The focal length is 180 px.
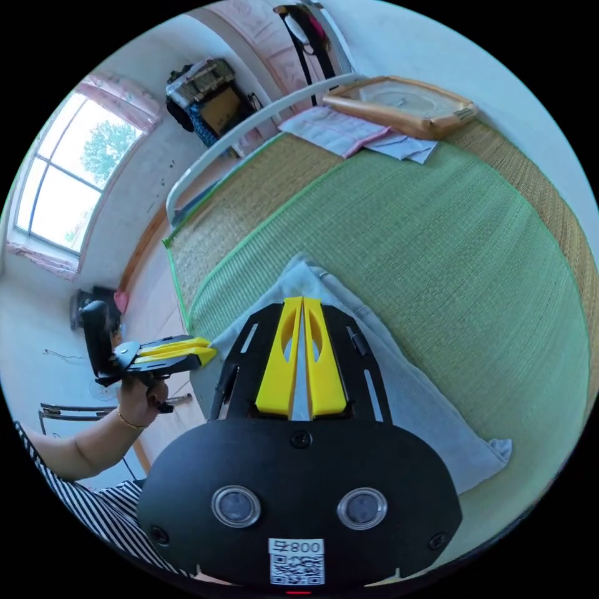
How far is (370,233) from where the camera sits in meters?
0.30

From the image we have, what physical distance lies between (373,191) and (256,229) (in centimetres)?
28.0

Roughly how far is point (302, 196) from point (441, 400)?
1.544 feet

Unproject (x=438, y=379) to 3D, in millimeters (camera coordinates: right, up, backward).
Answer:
(203, -113, -206)

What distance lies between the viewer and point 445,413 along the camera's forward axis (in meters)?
0.16

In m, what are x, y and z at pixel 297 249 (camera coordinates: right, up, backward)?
(-0.012, 0.108, -0.339)

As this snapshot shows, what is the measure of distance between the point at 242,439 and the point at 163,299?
2.41 metres

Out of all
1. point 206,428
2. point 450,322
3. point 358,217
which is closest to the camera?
point 206,428

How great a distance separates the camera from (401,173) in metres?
0.29

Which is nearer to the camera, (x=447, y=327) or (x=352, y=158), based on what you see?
(x=447, y=327)

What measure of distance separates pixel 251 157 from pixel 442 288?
2.274 ft

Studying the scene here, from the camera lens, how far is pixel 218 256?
421 millimetres

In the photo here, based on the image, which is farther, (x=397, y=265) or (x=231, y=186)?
(x=231, y=186)

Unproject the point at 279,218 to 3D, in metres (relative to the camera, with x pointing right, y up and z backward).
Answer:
(-0.056, 0.199, -0.375)

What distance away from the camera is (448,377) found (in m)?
0.20

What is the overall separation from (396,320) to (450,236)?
7.52 inches

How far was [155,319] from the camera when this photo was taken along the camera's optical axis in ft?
5.75

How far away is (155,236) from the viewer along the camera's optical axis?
97.40 inches

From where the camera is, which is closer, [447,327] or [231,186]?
[447,327]

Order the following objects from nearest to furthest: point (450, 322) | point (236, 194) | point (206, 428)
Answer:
point (206, 428)
point (450, 322)
point (236, 194)

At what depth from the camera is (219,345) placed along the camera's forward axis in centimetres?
29.7

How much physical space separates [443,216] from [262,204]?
417 mm

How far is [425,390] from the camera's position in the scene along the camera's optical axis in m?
0.19
